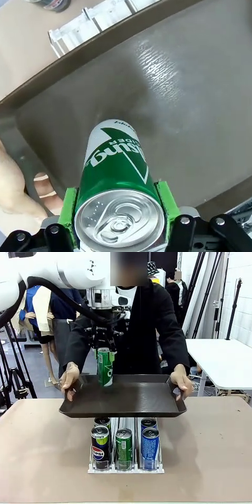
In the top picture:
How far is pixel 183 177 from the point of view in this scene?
31.7cm

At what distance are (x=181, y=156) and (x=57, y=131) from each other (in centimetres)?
16.8

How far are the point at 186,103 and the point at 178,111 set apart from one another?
1.4cm

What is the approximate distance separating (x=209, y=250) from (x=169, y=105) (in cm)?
20.3

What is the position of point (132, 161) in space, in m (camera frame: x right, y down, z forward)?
(0.004, 0.022, 0.147)

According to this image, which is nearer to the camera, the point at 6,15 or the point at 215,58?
the point at 215,58

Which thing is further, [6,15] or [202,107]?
[6,15]

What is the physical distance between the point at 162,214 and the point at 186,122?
19.1 cm

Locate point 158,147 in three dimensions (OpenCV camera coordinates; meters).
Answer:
(0.043, 0.028, 0.300)

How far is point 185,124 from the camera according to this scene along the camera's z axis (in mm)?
291

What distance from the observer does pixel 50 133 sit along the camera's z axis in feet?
0.941

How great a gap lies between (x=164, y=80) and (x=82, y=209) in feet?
0.654

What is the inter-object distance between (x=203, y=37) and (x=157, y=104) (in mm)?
101

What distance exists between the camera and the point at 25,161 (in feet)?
0.900

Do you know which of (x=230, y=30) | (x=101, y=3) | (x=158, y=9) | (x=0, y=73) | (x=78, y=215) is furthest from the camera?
(x=0, y=73)

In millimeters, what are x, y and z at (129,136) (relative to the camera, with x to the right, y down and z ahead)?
(3, 9, 195)

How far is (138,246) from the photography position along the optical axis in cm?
12.2

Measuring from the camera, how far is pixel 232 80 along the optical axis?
0.273 metres

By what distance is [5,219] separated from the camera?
1.863ft

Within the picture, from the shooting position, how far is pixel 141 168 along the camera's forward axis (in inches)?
5.63

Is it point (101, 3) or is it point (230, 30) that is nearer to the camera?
point (230, 30)

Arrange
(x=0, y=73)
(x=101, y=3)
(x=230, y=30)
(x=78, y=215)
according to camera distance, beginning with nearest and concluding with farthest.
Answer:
1. (x=78, y=215)
2. (x=230, y=30)
3. (x=101, y=3)
4. (x=0, y=73)

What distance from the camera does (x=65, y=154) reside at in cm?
29.7
